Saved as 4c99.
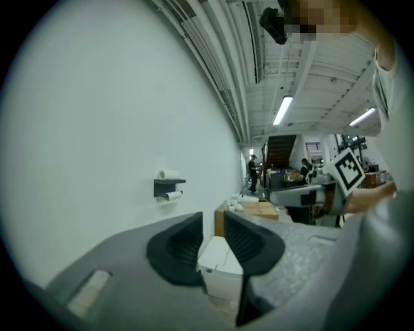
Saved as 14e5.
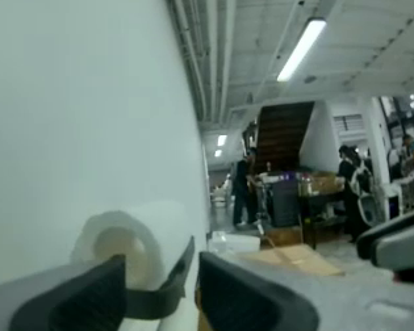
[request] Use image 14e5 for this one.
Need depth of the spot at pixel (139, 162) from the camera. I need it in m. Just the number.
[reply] 0.36
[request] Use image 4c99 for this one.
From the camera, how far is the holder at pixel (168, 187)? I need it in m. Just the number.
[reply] 0.56
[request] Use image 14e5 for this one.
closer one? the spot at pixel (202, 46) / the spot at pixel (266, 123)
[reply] spot at pixel (202, 46)
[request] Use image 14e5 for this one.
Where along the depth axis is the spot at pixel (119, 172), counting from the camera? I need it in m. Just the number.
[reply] 0.26
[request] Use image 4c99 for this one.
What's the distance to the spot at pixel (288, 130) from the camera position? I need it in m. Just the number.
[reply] 2.86
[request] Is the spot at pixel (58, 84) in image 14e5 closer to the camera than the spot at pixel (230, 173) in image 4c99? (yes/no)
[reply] yes
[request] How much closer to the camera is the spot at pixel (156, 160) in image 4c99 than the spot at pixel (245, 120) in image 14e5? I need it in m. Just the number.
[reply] 3.58
